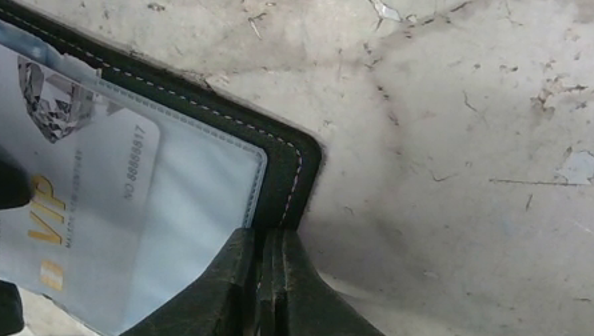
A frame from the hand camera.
viewer distance to point (256, 286): 12.5 cm.
point (254, 168) camera depth: 13.8 cm.
distance camera to point (195, 290): 10.0 cm.
farther target (point (114, 75), point (131, 316)): Point (131, 316).
